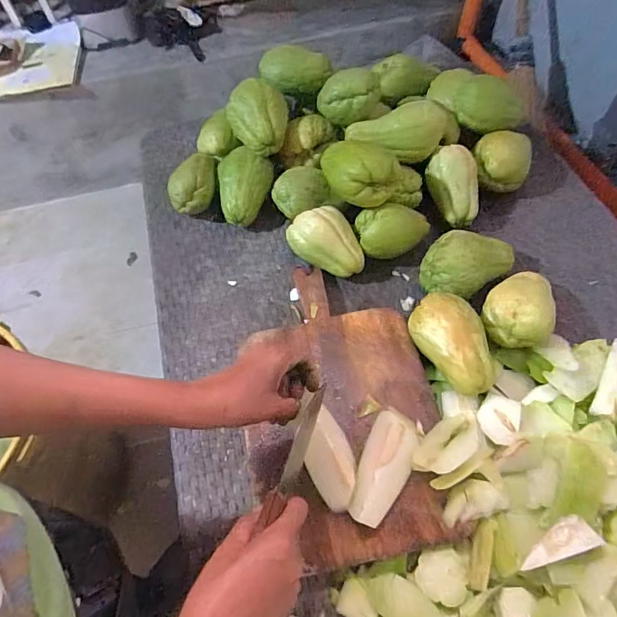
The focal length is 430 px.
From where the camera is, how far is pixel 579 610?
15.51 inches

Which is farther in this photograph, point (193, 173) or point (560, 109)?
point (560, 109)

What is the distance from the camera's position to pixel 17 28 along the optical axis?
63.22 inches

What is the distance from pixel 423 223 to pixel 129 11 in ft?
5.115

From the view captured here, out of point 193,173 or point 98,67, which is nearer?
point 193,173

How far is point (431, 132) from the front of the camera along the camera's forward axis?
64.9 centimetres

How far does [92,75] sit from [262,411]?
1648mm

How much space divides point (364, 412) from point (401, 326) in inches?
5.08

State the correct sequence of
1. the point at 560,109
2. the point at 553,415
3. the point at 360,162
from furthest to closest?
1. the point at 560,109
2. the point at 360,162
3. the point at 553,415

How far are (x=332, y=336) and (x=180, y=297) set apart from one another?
0.816ft

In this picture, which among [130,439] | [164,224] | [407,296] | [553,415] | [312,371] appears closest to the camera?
[312,371]

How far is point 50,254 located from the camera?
1.688 metres

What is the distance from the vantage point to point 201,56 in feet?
5.104

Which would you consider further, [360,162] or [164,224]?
[164,224]

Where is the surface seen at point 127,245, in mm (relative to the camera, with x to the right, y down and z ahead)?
(-695, -243, 1669)

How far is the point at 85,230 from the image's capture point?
1719 millimetres

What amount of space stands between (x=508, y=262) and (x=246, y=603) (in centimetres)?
52.0

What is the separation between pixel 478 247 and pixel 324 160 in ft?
0.835

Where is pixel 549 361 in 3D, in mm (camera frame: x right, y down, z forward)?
(303, 66, 547)

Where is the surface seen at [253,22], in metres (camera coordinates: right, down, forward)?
(-0.203, -1.058, 1.606)

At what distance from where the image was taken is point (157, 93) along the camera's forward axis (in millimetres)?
1554

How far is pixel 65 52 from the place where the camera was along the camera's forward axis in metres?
1.510

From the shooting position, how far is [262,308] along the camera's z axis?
654mm
